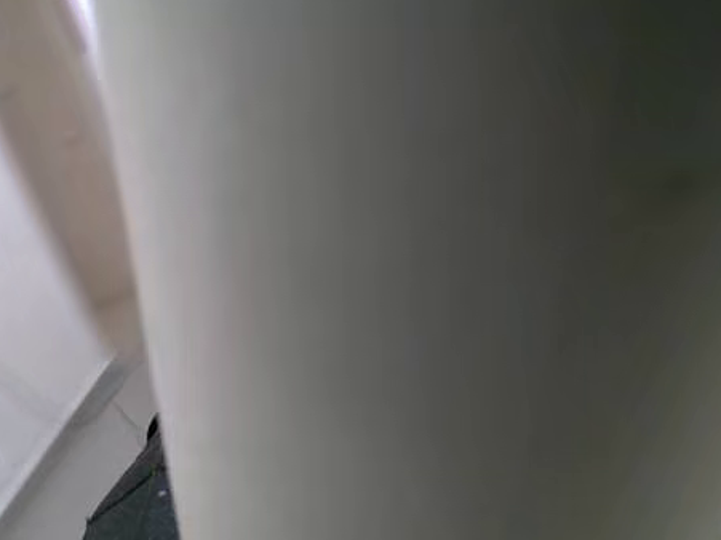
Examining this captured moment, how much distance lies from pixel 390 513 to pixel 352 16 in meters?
0.040

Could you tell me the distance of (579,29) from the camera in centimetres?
4.8

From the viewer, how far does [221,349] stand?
2.12 inches

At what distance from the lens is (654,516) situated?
57 millimetres

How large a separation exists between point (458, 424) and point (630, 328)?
1.5cm

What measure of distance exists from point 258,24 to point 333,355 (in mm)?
26

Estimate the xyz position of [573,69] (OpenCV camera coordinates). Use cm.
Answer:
(1.5, -1.4, 4.8)

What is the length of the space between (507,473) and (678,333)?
1.7 centimetres

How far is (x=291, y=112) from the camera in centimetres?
4.8

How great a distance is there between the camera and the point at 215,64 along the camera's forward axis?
0.159 feet

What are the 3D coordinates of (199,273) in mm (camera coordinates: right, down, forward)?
(-14, 0, 53)

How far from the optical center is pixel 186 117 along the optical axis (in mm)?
50

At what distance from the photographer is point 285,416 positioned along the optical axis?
2.10 inches

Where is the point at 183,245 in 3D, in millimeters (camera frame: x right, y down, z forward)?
(-15, -2, 53)

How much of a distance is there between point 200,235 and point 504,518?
35 mm

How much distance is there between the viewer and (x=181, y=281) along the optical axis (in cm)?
5.4

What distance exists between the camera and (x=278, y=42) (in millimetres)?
47
